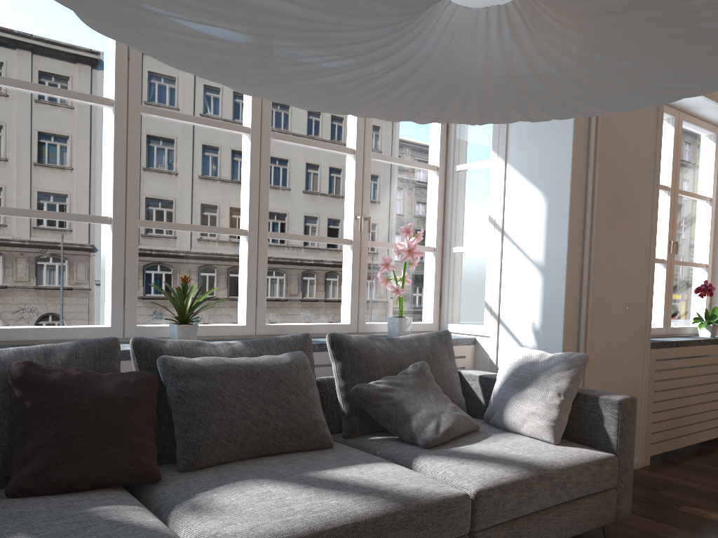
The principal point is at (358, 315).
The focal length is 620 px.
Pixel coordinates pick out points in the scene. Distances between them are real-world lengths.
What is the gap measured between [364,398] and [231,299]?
5020 centimetres

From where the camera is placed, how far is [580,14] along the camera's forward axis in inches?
30.9

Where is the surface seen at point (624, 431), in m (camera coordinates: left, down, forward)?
(-1.18, 0.52, 2.77)

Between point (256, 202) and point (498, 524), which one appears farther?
point (256, 202)

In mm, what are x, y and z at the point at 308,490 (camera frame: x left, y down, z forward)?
(166, 570, 2024)

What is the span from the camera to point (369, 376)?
9.57 ft

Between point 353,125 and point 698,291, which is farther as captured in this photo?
point 353,125

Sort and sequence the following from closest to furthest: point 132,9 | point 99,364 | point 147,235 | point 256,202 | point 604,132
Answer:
point 132,9 < point 99,364 < point 256,202 < point 604,132 < point 147,235

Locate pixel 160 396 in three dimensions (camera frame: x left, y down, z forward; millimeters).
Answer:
(746, 306, 2334)

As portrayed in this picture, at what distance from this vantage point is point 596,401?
112 inches

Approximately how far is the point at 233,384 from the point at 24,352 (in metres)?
0.72

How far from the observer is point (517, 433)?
292 centimetres

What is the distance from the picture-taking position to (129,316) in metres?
2.90

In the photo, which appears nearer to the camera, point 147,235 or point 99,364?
point 99,364

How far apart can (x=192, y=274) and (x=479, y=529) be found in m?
51.4

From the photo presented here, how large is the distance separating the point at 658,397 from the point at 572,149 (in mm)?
1812

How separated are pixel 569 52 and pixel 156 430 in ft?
6.27

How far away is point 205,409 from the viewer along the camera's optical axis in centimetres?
226

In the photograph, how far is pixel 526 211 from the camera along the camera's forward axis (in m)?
3.61

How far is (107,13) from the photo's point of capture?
888 mm

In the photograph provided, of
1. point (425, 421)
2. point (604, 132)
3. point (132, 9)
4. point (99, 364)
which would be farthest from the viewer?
point (604, 132)

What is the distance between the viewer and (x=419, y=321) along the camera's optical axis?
192 ft

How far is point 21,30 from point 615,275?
27431 millimetres
